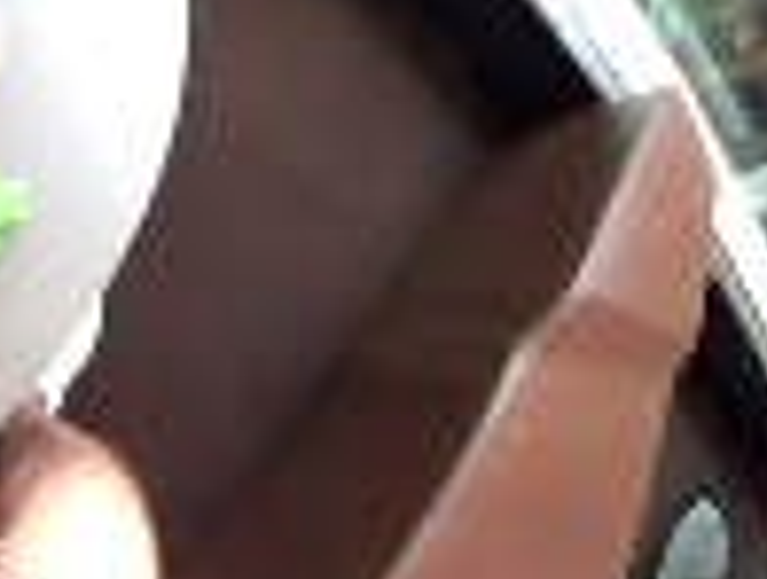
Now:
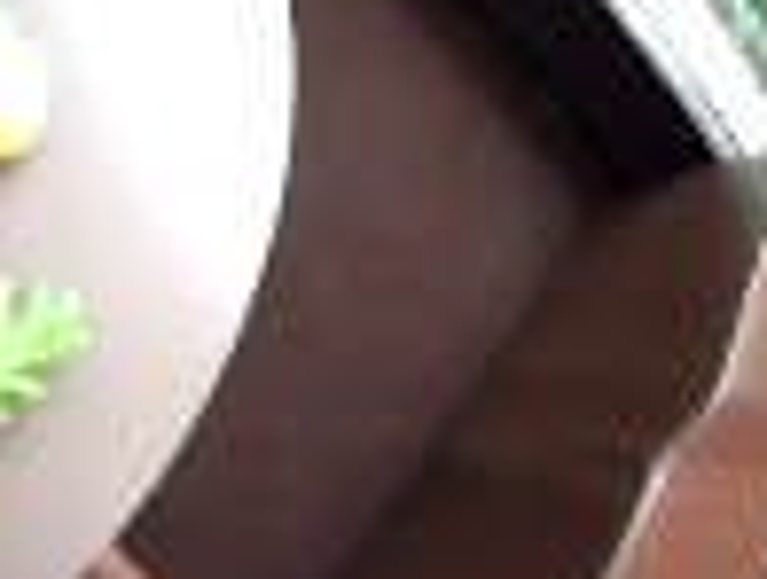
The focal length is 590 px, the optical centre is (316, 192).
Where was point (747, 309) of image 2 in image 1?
[610, 219]
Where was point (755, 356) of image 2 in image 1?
[619, 262]
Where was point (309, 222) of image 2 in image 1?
[225, 156]
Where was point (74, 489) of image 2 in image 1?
[26, 324]
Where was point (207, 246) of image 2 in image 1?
[121, 147]
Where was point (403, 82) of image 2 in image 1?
[312, 29]
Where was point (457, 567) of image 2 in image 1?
[358, 448]
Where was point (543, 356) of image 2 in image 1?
[439, 272]
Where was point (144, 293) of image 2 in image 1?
[75, 181]
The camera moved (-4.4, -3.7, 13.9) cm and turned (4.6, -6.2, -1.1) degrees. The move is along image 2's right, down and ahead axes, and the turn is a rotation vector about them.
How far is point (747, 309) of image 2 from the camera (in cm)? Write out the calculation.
Match in image 1: (610, 219)
Lens distortion: too large to triangulate
Depth by eye ≈ 77.0 cm
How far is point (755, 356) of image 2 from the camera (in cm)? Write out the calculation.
Match in image 1: (619, 262)
Lens distortion: too large to triangulate
Depth by eye ≈ 74.8 cm
